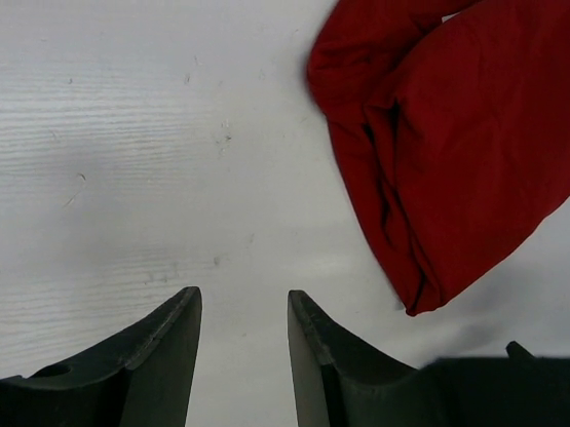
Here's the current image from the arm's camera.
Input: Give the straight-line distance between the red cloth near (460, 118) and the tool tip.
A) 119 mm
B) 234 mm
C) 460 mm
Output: B)
